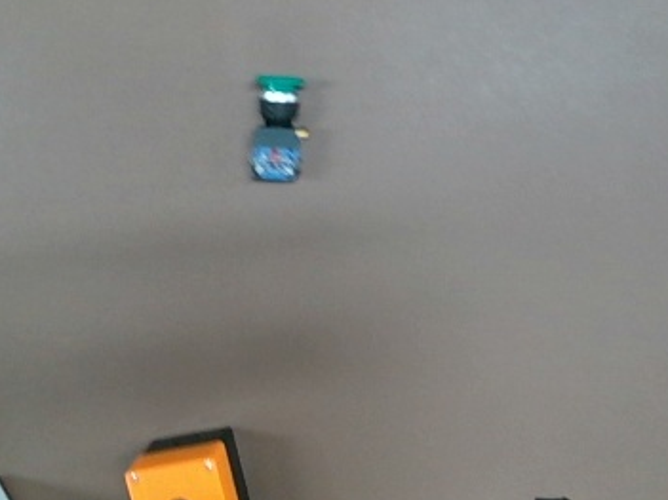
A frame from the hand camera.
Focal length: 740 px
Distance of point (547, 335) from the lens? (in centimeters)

Roughly 58.7 centimeters from the viewpoint.

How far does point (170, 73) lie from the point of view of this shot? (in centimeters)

The depth is 57.4 centimeters.

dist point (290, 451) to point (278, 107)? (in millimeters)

About 286 millimeters apart.

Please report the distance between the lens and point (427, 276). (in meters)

Roughly 0.586 meters.

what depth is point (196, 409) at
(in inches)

Maybe 24.6 inches.

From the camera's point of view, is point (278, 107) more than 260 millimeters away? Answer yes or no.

yes

